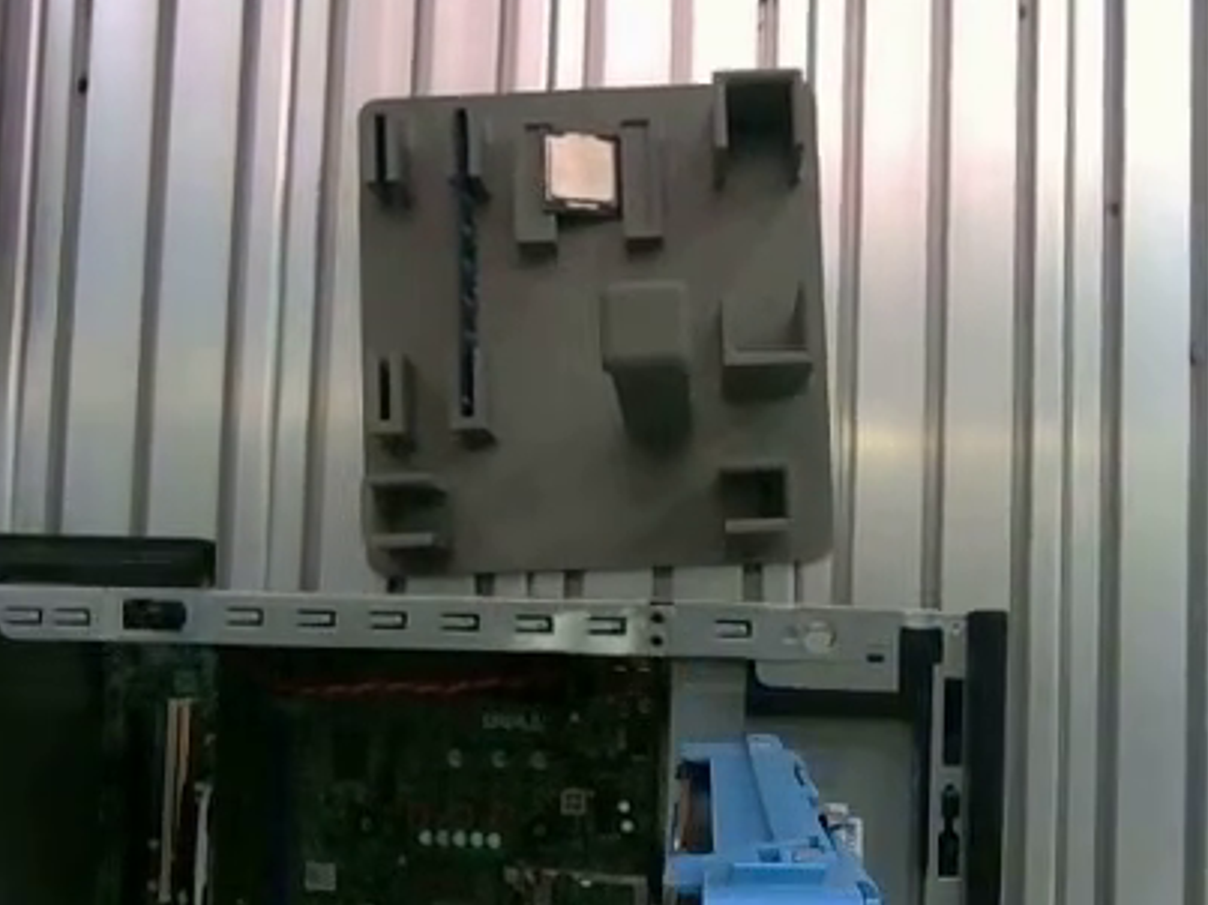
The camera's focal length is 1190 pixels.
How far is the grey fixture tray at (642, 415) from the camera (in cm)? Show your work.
True span ≈ 21.6 cm
Edges: (582, 90), (599, 566)
Span in pixels = √((599 - 582)² + (566 - 90)²) = 476 px
Depth = focal length · true span / span in pixels = 1190 · 21.6 / 476 = 54.0 cm
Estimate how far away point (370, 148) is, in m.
0.51
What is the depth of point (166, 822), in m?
0.50
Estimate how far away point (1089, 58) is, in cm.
54.6
